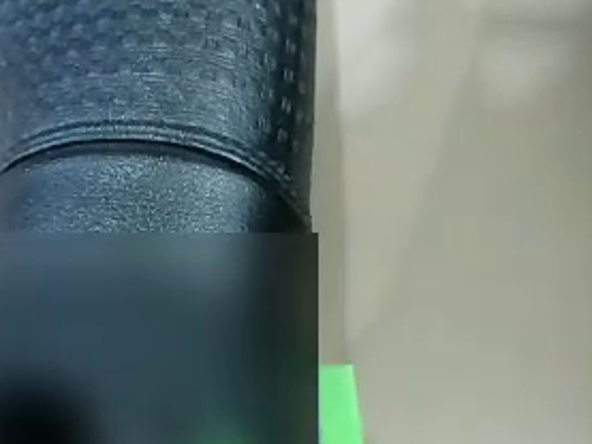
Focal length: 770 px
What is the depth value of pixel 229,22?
14.4 centimeters.
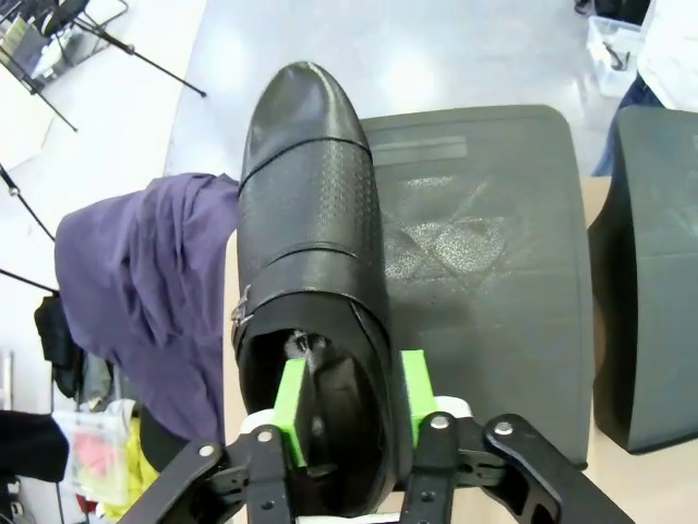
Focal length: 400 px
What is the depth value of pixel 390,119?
25.1 centimeters.
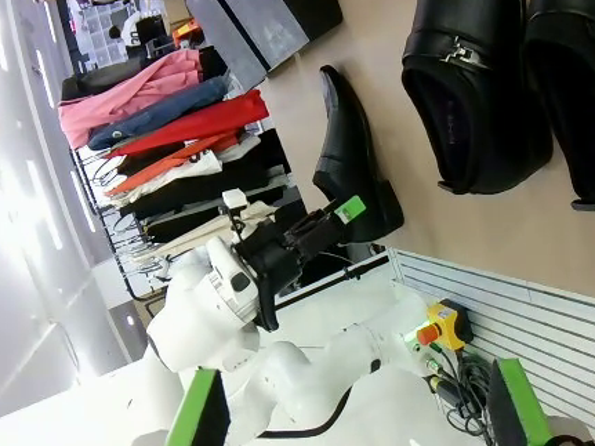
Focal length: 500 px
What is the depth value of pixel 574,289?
43.4 centimeters.
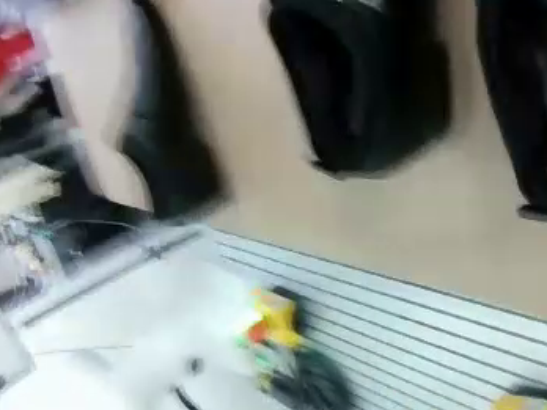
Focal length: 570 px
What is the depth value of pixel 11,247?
355.0 centimeters.
